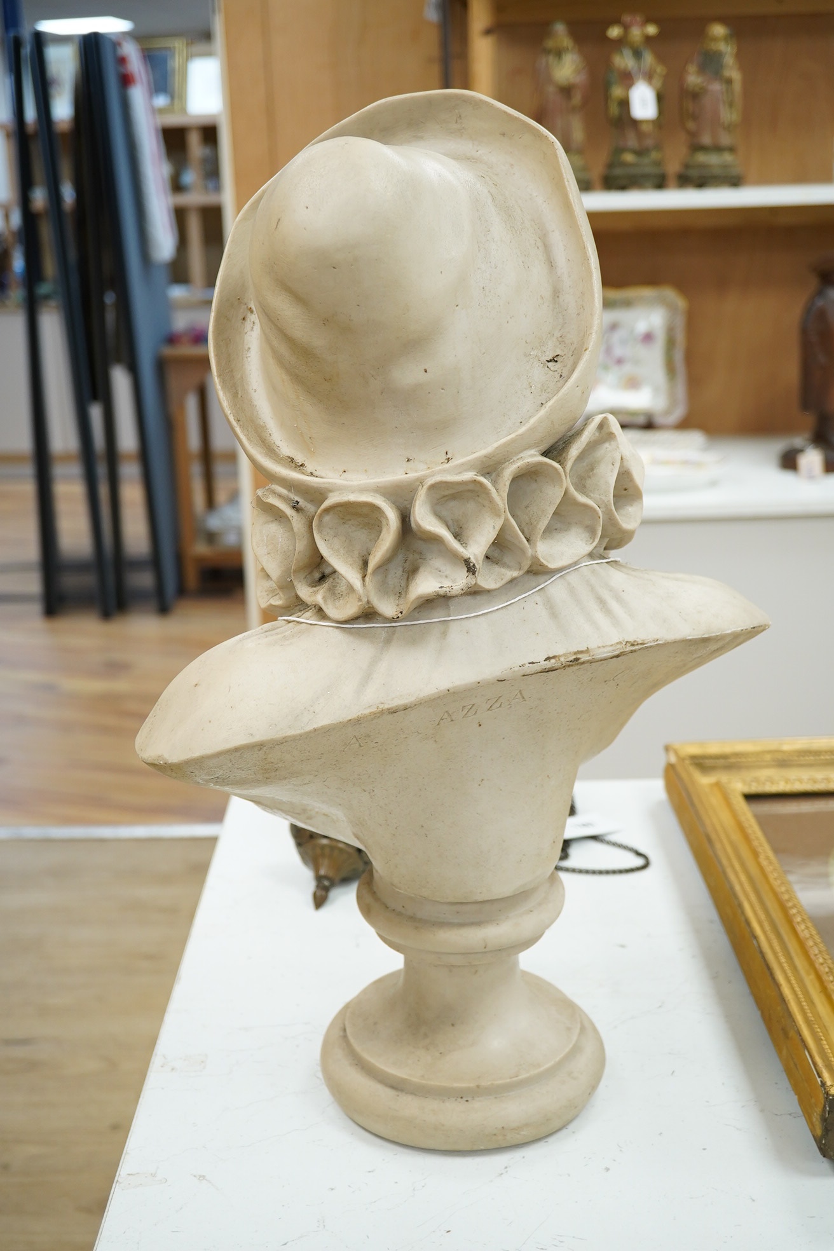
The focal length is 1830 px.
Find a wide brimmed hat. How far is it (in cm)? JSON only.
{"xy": [408, 302], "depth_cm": 106.8}
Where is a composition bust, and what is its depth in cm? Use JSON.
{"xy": [430, 587], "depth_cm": 109.6}
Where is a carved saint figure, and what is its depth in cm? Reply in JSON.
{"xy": [634, 107], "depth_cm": 225.2}
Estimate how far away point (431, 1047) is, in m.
1.243
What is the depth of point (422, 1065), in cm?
123.6
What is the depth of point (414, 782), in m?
1.155
